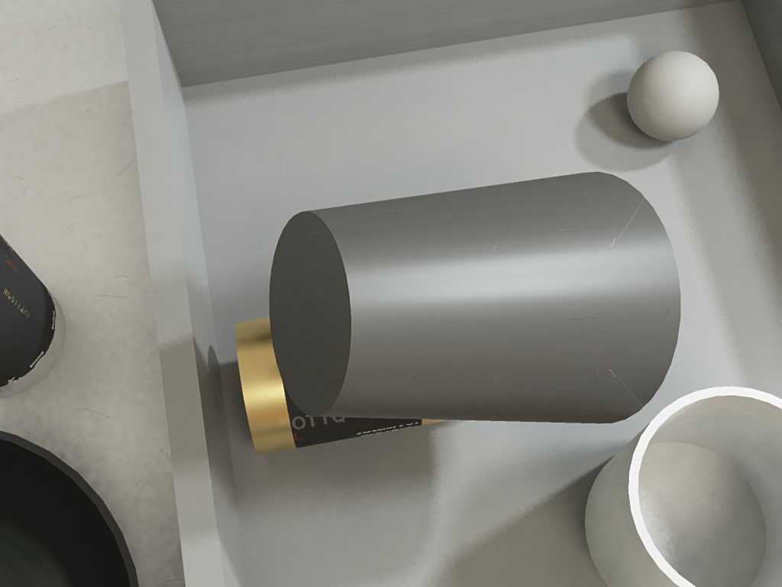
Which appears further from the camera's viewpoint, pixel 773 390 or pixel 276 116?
pixel 276 116

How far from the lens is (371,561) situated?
16.06 inches

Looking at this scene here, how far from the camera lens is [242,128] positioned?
1.562 ft

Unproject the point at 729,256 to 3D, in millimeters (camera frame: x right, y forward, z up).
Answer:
(151, 455, 16)

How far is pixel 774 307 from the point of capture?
1.466 ft

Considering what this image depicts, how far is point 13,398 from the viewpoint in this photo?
1.422 ft

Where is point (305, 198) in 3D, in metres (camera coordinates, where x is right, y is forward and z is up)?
(-0.039, 0.464, 0.043)

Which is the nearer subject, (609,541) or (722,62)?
(609,541)

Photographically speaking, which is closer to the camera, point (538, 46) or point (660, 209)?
point (660, 209)

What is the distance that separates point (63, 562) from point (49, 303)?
10.4 cm

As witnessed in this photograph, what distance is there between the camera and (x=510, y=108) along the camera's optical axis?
48.1 cm

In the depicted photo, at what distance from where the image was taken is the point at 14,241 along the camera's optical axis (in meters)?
0.459

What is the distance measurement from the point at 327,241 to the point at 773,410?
0.171m

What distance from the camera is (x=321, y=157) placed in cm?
47.1

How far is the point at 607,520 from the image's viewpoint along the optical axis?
37.3 cm

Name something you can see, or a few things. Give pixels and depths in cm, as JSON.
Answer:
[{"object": "ball", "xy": [673, 95], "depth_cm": 44.2}]

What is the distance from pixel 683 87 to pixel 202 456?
0.839ft

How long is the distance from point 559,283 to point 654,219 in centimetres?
4.5
